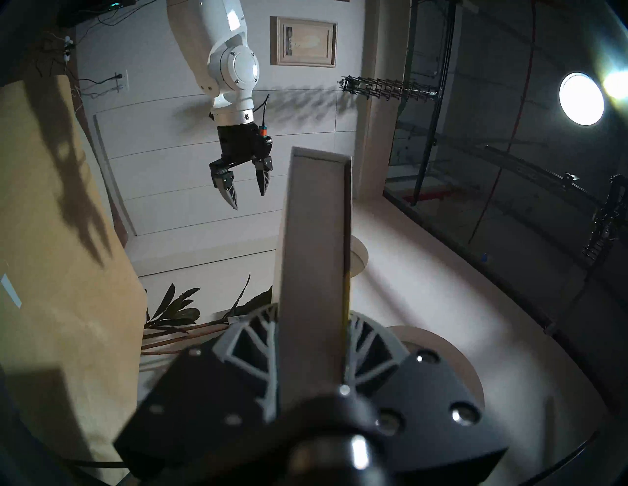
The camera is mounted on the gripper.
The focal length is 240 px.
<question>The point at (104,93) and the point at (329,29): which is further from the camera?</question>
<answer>The point at (329,29), I'd say.</answer>
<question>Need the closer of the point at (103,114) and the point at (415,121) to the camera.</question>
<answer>The point at (103,114) is closest.</answer>
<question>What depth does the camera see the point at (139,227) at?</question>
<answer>Looks like 2.23 meters.</answer>
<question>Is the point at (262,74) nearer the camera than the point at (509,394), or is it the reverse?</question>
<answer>Should be the point at (509,394).</answer>
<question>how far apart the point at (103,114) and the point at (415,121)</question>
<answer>About 4.05 meters apart.</answer>
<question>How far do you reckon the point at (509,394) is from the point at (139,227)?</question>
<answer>I'd say 3.24 meters.</answer>
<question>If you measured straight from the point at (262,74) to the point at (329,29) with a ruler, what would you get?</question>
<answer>Approximately 0.72 meters.</answer>
